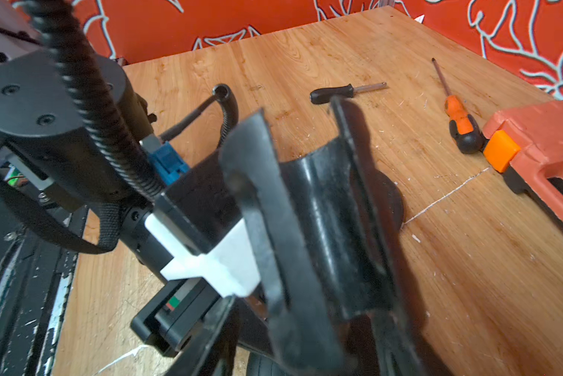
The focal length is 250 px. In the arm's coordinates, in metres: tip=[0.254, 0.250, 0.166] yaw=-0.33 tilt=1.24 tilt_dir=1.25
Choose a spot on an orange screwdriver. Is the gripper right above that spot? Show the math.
Orange screwdriver: at (466, 133)
Where the gripper would land: (313, 372)
Error right in the picture ≈ 0.205 m
Error up in the picture ≈ 0.229 m
Picture right, in the arm's axes = (cos(yaw), sin(yaw)) = (cos(-0.33), sin(-0.33)) = (0.946, -0.324)
Picture up, in the arm's axes = (-sin(yaw), cos(yaw)) = (0.324, 0.946)
Move = error right · picture right + error up · picture up = 0.205 · (0.946, -0.324) + 0.229 · (0.324, 0.946) = (0.268, 0.150) m
New position = tip + move = (0.254, 0.250) + (0.268, 0.150) = (0.522, 0.400) m
Length of the move = √(0.268² + 0.150²) = 0.307 m
Lined up (within 0.02 m)? 0.307 ≥ 0.02, so no
